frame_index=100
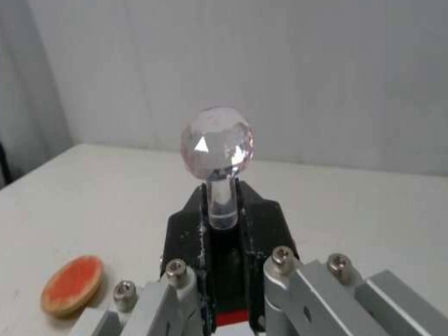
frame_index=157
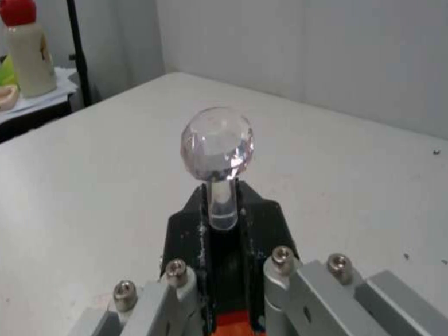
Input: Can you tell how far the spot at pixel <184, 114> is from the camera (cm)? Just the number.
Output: 43.8
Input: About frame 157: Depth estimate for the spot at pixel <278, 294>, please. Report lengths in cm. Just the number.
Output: 8.8
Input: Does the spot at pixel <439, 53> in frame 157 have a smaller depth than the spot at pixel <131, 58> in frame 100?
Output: Yes.
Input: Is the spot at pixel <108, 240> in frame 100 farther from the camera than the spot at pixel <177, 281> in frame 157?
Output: Yes.
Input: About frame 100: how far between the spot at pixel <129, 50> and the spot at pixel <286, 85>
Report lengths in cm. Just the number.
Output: 30.8
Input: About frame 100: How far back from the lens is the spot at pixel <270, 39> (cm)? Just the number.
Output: 38.0
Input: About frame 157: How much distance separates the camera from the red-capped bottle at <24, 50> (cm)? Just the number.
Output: 66.9
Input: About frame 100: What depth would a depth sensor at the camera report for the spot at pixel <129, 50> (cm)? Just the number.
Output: 52.1
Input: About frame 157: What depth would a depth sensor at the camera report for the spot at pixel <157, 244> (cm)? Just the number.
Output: 24.7
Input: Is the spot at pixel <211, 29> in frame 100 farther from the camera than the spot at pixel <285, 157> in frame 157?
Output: Yes.
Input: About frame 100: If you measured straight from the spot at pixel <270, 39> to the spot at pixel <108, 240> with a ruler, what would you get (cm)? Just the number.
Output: 30.8
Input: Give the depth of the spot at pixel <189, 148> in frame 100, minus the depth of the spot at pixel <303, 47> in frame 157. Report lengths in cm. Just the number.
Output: -29.0
